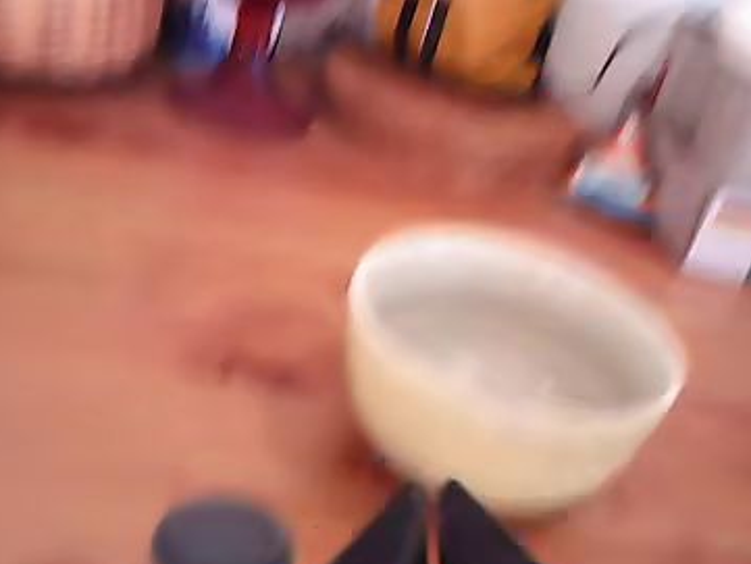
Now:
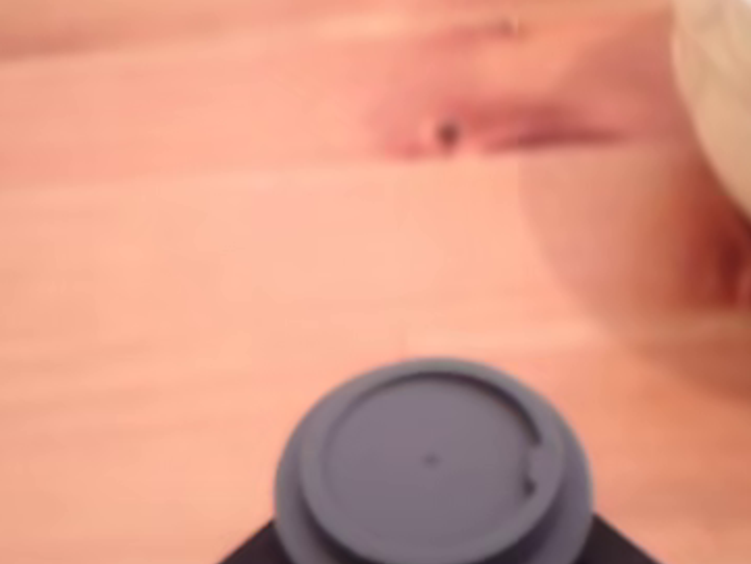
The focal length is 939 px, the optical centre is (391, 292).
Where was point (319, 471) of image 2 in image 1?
moved
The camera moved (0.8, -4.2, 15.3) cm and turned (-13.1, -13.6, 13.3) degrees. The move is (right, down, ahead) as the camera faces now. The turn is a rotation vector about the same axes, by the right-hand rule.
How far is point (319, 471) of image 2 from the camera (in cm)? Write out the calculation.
In image 1: it moved, so can't triangulate
Estimated depth ≈ 9.6 cm
